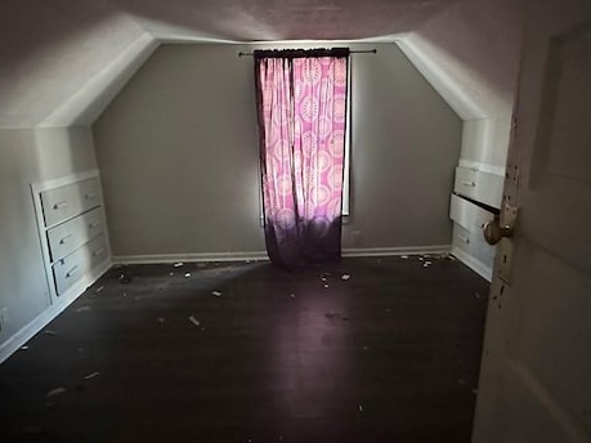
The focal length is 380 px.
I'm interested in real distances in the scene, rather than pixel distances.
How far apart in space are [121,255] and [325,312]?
7.28 feet

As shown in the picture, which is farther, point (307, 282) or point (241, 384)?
point (307, 282)

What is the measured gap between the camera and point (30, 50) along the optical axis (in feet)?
5.88

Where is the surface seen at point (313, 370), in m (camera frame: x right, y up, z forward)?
(0.10, -0.82, 2.15)

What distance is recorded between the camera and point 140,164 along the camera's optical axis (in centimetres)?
360

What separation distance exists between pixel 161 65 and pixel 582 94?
3.39 meters

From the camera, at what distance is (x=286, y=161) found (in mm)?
3505

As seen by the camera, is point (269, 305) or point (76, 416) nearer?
point (76, 416)

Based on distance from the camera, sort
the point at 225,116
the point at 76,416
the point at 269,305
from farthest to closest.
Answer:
the point at 225,116 → the point at 269,305 → the point at 76,416

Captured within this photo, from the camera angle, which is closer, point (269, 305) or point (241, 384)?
point (241, 384)

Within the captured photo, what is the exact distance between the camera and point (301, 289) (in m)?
3.20

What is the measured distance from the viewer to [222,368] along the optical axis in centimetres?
217

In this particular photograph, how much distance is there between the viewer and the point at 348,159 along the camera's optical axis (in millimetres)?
3688

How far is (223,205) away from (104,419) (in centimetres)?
222

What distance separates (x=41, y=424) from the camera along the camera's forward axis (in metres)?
1.79

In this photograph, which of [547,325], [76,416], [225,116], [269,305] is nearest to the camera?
[547,325]

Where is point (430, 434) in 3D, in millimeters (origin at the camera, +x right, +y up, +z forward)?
(588, -927, 1693)

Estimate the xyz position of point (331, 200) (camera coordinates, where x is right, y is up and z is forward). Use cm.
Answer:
(34, 20, 363)

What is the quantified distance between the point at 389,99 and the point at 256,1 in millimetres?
1931

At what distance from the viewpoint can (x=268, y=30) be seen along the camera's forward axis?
8.67 ft

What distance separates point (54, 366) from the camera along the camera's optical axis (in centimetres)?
223

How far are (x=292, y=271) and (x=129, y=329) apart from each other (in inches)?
58.6

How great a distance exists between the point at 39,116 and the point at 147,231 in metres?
1.47
